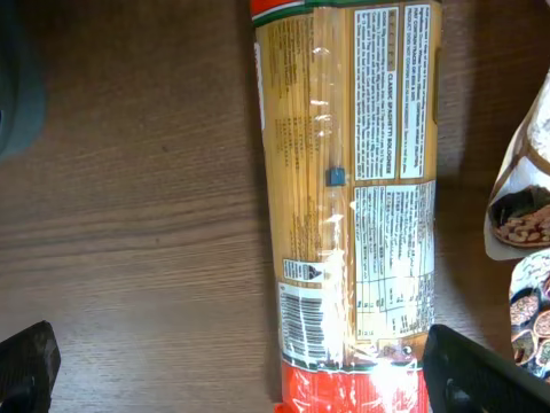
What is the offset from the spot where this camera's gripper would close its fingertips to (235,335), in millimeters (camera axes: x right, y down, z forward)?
(-18, 51, 150)

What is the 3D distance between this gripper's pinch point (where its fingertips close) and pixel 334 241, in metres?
0.101

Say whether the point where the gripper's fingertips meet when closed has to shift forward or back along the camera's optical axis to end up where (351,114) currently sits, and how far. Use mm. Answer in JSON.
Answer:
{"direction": "forward", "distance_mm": 78}

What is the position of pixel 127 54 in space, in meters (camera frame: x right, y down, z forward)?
(-0.087, -0.090, 0.211)

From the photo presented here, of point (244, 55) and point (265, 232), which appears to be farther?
point (265, 232)

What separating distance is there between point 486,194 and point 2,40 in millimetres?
273

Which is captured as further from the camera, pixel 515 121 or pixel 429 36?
pixel 515 121

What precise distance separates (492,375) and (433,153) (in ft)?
0.420

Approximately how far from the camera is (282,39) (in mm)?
171

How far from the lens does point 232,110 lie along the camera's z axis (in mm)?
212

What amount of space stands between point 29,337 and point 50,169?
19.0 centimetres

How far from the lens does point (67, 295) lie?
255mm

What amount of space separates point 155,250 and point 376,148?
150 millimetres

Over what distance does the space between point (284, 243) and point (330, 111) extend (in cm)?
7.0

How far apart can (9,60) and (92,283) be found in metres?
0.149

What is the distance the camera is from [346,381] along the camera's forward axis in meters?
0.202

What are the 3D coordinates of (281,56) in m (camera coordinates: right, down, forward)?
(0.003, -0.069, 0.173)

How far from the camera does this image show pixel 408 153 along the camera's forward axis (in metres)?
0.177

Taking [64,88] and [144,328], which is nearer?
[64,88]

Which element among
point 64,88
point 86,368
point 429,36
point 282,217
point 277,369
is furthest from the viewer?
point 86,368

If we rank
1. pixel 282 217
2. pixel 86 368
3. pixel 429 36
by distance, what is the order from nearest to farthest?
1. pixel 429 36
2. pixel 282 217
3. pixel 86 368

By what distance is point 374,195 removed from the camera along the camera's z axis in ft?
0.594

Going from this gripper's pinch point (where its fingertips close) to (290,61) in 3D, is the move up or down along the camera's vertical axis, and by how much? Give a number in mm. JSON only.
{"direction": "up", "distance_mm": 101}

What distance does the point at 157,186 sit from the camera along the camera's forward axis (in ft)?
0.747

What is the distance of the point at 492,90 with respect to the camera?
0.638 feet

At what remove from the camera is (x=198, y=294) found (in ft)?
0.792

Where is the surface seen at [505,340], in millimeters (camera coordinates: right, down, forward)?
(131, 76, 223)
